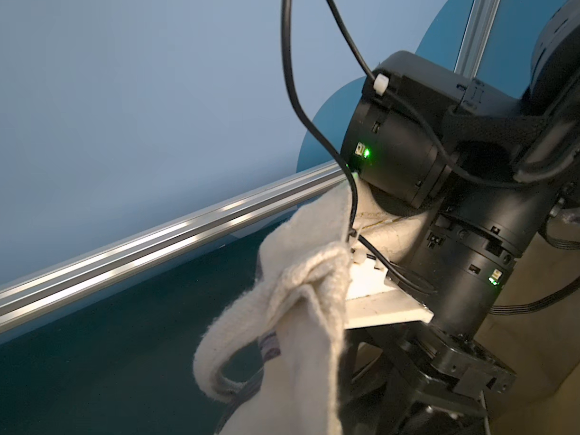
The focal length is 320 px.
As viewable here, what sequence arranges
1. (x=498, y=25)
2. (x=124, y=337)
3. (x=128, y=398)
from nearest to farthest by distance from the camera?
(x=128, y=398), (x=124, y=337), (x=498, y=25)

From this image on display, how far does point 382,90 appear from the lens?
147 mm

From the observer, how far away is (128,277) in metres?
0.43

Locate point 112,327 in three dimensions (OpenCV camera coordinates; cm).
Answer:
(-19.8, 12.0, 39.6)

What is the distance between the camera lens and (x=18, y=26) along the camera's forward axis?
31.1cm

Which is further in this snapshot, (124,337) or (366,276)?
(124,337)

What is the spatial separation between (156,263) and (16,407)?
17.4 cm

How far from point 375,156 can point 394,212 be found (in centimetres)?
3.4

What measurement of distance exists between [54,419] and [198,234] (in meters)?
0.22

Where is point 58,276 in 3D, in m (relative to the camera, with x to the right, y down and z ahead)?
(-0.243, 0.062, 0.388)

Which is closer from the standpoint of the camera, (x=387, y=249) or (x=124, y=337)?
(x=387, y=249)

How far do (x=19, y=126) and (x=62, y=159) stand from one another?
39mm

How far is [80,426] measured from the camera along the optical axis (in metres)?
0.32

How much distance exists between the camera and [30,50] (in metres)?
0.32

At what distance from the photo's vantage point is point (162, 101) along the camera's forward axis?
392 mm

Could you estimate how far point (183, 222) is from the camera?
0.45 meters

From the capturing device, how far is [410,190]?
6.05 inches

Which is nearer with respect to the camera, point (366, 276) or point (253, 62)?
point (366, 276)

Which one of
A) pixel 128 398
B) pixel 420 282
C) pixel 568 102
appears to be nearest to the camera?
pixel 568 102

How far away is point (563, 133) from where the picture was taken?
0.12m

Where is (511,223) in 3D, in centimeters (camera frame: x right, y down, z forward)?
(10.6, 0.2, 13.6)

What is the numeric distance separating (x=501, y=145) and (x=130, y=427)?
377 mm

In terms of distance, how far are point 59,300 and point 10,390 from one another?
0.09m
